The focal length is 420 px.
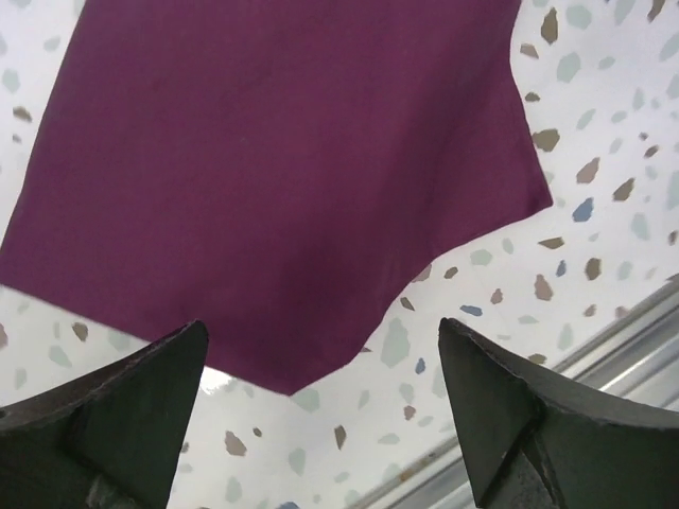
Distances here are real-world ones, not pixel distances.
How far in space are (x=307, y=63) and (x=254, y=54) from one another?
3.0cm

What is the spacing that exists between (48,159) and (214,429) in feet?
0.636

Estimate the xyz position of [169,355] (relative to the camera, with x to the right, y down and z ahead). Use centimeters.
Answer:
(-4.9, 2.7, 11.5)

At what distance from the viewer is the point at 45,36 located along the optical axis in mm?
225

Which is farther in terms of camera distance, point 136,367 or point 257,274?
point 257,274

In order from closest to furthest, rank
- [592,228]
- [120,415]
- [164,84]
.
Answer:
[120,415] → [164,84] → [592,228]

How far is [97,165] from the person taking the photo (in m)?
0.234

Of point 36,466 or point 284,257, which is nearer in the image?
point 36,466

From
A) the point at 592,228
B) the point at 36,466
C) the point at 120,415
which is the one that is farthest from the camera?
the point at 592,228

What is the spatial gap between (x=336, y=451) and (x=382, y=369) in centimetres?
6.8

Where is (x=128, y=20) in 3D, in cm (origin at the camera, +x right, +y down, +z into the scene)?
(-12.0, -13.1, 22.6)

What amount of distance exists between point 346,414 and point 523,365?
207 mm

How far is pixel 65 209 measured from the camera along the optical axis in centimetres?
23.6

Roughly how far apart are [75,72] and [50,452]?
0.763 ft

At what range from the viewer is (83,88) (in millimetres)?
229

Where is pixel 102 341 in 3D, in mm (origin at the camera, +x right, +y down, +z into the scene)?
(-153, 53, 257)

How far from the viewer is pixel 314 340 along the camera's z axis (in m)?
0.271

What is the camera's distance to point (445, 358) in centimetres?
14.4

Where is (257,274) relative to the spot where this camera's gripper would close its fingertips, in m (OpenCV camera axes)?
(-0.047, -0.014, 0.108)

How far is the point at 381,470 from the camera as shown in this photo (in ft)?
0.972

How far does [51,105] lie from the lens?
8.97 inches

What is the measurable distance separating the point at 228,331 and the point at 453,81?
0.679 ft

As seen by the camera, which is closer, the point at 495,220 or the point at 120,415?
the point at 120,415

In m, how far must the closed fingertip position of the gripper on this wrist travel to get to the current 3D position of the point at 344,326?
0.125

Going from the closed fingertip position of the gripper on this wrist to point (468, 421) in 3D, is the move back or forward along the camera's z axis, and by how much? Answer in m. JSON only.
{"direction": "back", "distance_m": 0.031}

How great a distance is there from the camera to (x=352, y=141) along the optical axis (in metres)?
0.246

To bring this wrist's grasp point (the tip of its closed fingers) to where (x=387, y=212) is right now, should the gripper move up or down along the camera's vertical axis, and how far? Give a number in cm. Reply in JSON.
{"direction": "up", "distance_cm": 5.2}
